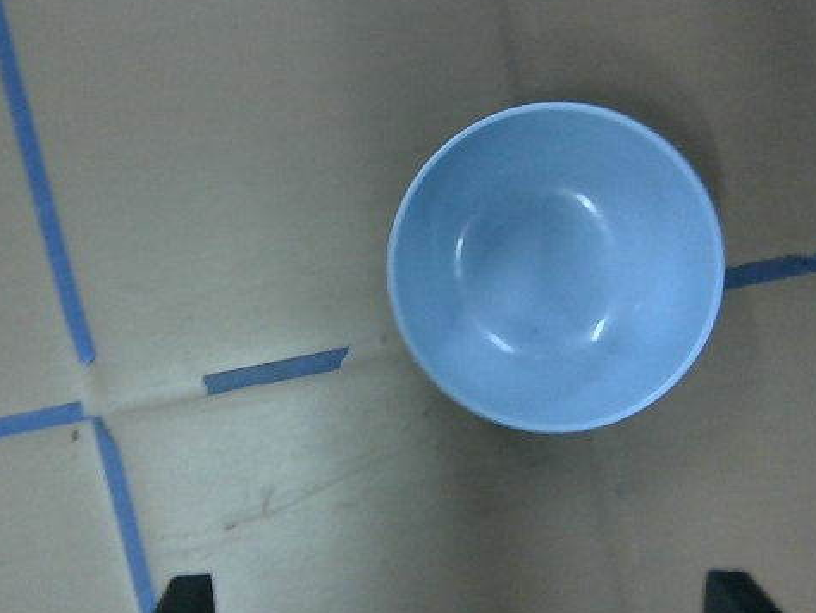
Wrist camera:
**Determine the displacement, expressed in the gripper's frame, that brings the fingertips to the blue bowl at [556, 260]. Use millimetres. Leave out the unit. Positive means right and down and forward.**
[63, -49, 236]

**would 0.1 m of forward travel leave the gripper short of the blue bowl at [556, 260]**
Yep.

